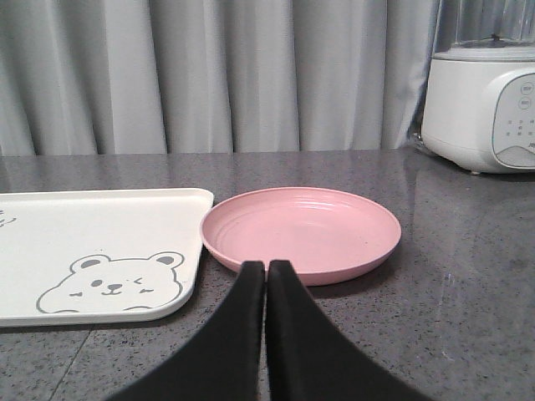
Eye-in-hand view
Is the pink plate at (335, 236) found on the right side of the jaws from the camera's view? yes
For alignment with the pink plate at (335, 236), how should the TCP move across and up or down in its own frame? right: 3.0 inches / down: 5.3 inches
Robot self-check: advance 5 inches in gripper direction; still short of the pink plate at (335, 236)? yes
